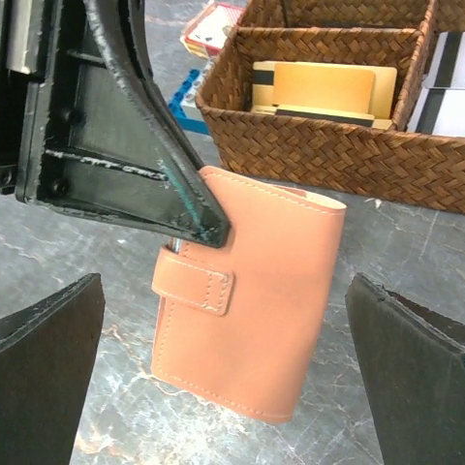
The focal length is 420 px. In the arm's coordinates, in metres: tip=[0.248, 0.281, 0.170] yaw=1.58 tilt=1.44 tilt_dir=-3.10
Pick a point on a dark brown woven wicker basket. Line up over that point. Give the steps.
Dark brown woven wicker basket: at (402, 165)
Spot straight below the gripper: (252, 322)
Gap right in the image ≈ 0.092 m
Gap up in the image ≈ 0.120 m
Image right, in the arm's axes = (cos(yaw), sin(yaw)) = (cos(1.58), sin(1.58)) = (-0.009, 1.000)
Image up, in the arm's axes = (-sin(yaw), cos(yaw)) = (-1.000, -0.009)
Move = gap right × image right + gap up × image up = 0.092 × (-0.009, 1.000) + 0.120 × (-1.000, -0.009) = (-0.121, 0.091) m
Goal = tip + move = (0.248, 0.281) + (-0.121, 0.091) = (0.127, 0.372) m
Length of the move = √((-0.121)² + 0.091²) = 0.151 m
Lined up already (within 0.02 m)? 0.151 ≥ 0.02, so no
